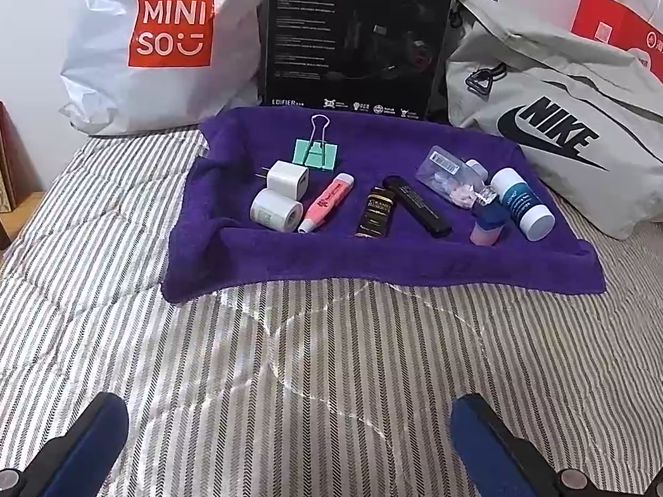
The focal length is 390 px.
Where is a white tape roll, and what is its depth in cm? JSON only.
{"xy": [276, 213], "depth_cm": 28.9}
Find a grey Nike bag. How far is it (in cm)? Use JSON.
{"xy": [596, 124], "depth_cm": 30.3}
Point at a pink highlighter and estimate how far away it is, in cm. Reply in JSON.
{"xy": [332, 195], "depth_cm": 32.3}
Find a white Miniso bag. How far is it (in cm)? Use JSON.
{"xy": [163, 44], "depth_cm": 31.8}
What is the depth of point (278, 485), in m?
0.188
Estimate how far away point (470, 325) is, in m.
0.262
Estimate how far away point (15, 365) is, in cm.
22.0
